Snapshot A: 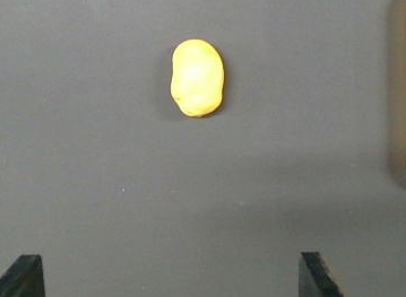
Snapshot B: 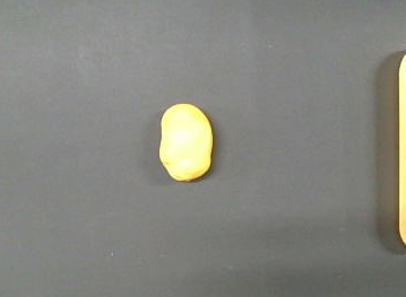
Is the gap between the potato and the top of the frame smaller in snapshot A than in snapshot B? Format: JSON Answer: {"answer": "yes"}
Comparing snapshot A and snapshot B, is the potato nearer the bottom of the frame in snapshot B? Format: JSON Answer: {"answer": "yes"}
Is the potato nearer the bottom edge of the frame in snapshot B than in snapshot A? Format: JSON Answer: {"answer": "yes"}
